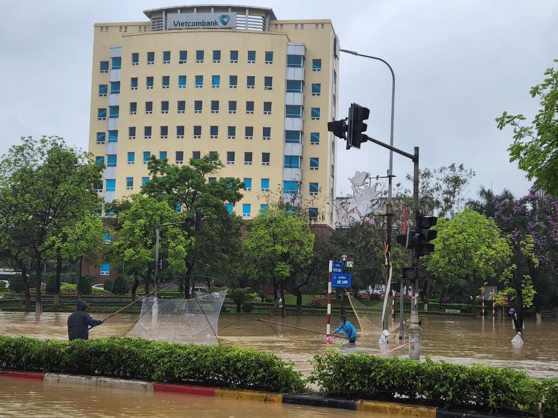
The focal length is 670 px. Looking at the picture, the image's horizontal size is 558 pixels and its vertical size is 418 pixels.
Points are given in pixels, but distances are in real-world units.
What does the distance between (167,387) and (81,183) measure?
42604mm

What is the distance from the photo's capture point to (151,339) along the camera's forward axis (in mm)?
21234

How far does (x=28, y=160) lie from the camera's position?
52562 mm

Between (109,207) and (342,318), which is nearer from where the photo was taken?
(342,318)

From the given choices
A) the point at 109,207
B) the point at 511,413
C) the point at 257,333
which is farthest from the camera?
the point at 109,207

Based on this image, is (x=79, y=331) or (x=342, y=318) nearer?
(x=79, y=331)

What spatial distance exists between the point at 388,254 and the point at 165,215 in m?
25.0

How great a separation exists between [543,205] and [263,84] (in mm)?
33766

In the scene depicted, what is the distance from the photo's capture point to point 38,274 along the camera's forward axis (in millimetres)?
50781

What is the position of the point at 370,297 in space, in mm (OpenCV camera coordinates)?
(9872, 9620, 72812)

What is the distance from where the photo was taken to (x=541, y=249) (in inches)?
2298

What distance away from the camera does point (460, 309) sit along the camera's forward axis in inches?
2643

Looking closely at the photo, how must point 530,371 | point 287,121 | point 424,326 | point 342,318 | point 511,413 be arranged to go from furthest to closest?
point 287,121, point 424,326, point 342,318, point 530,371, point 511,413

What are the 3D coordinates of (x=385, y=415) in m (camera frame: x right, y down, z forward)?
(1.76, 3.42, 11.13)

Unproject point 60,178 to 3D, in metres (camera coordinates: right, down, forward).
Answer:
(-16.96, -2.40, 52.25)

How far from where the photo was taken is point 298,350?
25.0 m

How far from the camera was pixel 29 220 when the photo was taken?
170ft

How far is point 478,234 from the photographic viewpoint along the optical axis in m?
60.2

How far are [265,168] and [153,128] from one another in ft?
46.2

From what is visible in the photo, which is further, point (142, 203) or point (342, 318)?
point (142, 203)

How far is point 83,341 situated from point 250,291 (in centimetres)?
5600

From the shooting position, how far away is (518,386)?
10.6 metres

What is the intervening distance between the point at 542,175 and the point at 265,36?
213 feet
